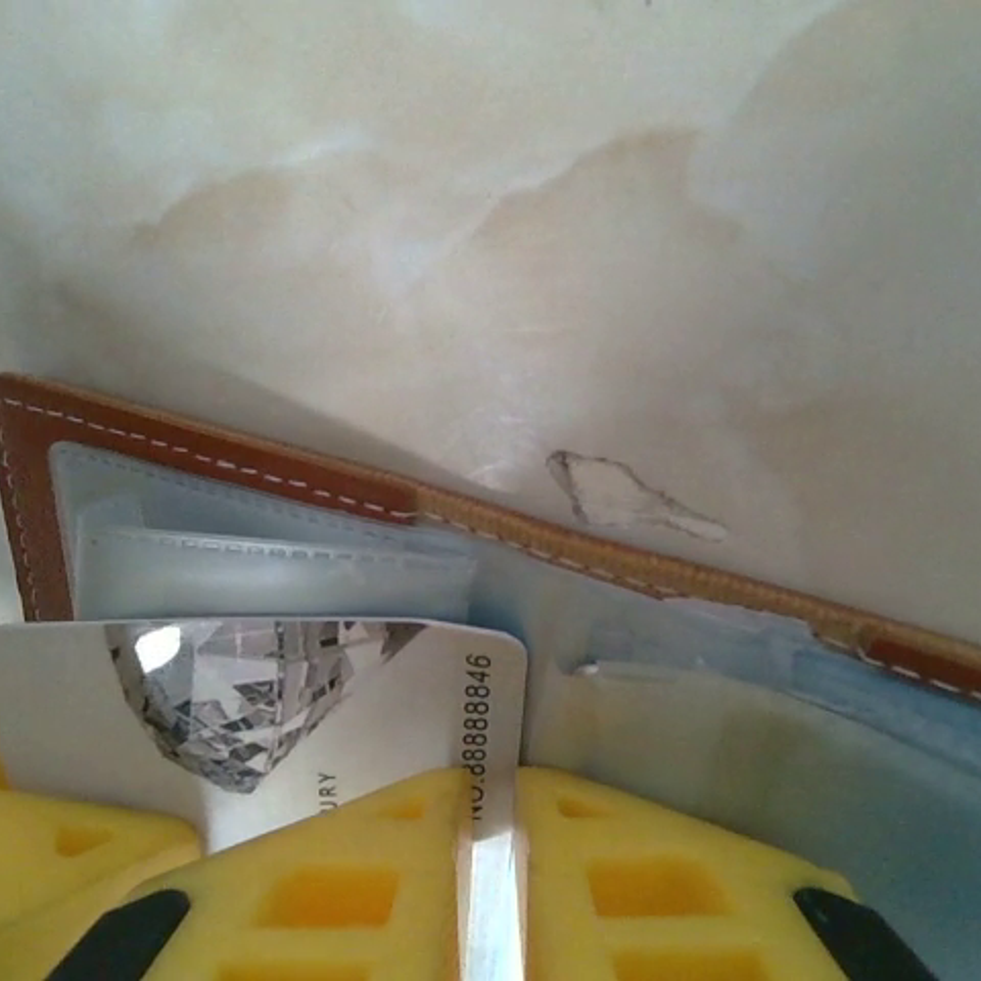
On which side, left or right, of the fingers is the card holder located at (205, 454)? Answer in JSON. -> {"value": "left"}
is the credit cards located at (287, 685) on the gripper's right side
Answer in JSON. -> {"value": false}
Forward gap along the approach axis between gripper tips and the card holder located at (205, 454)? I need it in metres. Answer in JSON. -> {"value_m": 0.014}
